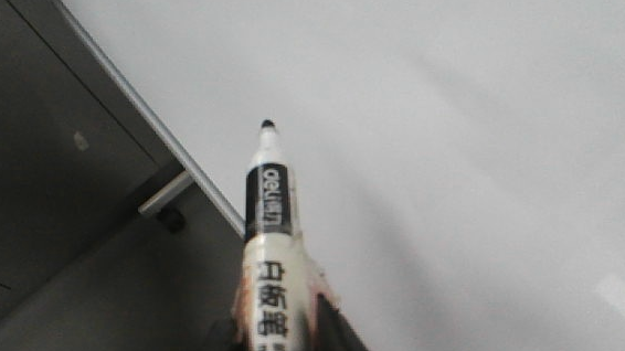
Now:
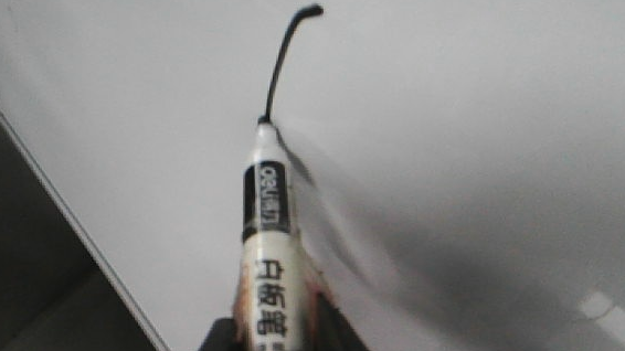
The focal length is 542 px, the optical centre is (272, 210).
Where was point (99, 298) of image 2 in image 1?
[132, 249]
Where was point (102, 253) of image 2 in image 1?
[186, 149]
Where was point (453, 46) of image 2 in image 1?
out of view
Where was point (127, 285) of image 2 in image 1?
[210, 173]
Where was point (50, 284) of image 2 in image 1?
[87, 231]
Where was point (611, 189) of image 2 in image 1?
out of view
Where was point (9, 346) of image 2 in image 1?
[44, 288]
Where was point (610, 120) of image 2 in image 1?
out of view
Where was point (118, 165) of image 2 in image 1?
[228, 48]
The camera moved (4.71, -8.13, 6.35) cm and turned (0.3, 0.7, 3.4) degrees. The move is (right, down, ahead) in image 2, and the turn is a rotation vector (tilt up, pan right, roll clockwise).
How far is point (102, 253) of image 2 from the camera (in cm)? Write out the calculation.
Same point in image 1: (186, 149)
Lens distortion: small
Corrected for the turn = (186, 149) rotated by (-0.3, -0.7, -3.4) degrees = (176, 157)
Parallax in y = 157 - 253 = -96 px
Pixels from centre = 157 - 210 = -53 px
Depth = (focal length * move down - pixels from centre * move ahead) / parallax = (542 * (-8.13) - (-53) * 6.35) / (-96) = (-4406.46 - (-336.55)) / (-96) = -4069.91 / (-96) = 42.4 cm
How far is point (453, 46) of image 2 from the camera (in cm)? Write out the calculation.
Same point in image 1: out of view, so can't triangulate
Estimated depth: about 11.9 cm
